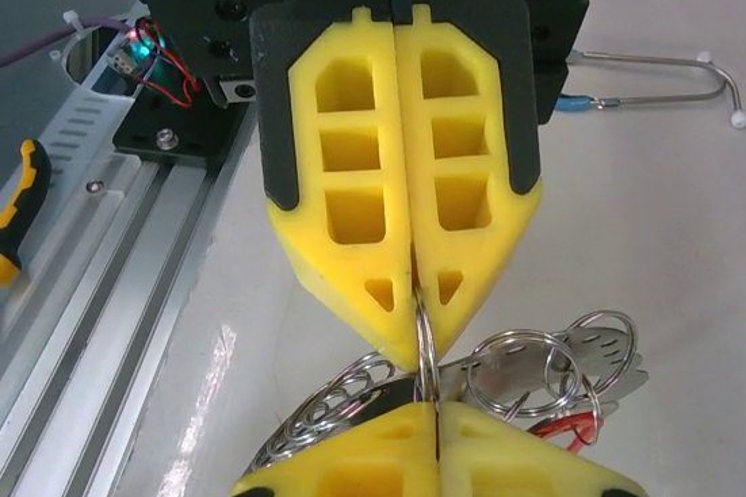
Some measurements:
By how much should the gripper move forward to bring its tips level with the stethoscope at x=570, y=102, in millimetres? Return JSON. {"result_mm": 337}
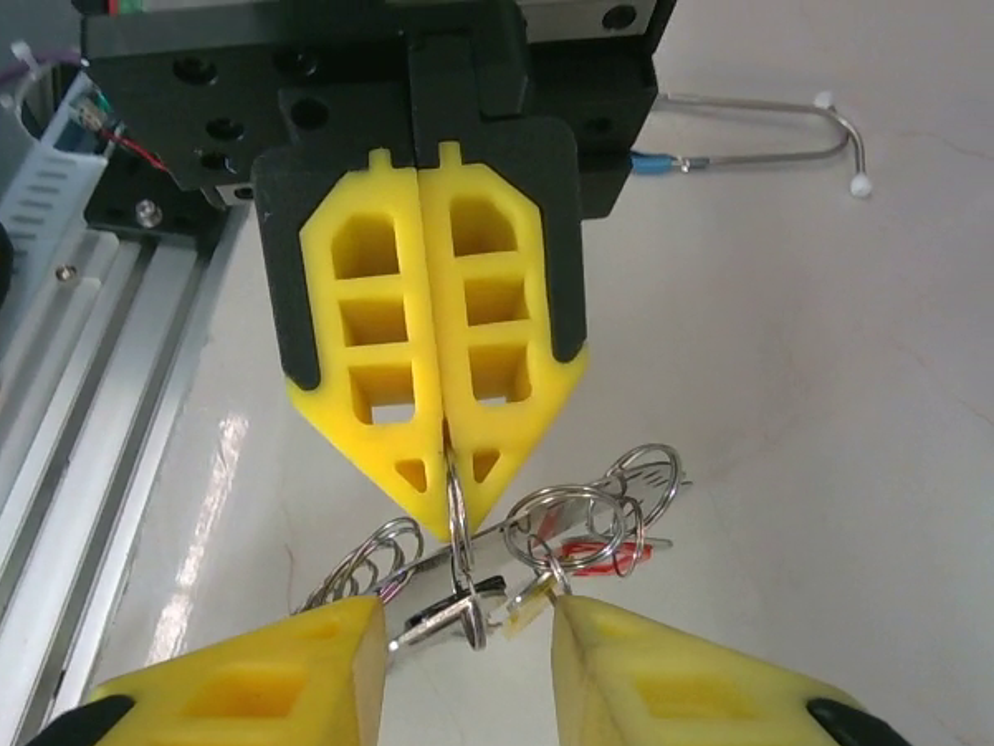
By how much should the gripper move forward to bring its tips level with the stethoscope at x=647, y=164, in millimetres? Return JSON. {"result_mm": 342}
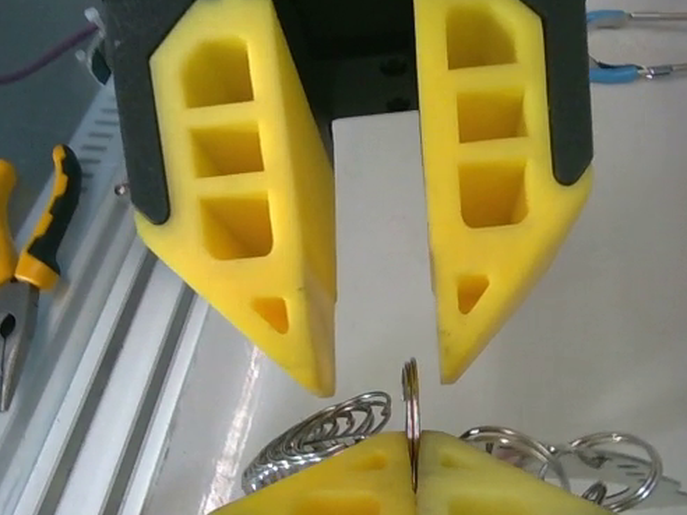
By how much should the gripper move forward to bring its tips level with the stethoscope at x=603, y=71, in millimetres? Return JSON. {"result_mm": 322}
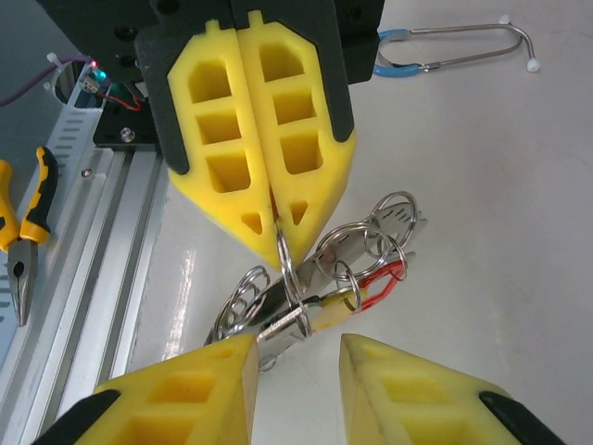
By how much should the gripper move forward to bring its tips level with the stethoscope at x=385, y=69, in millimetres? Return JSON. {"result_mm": 340}
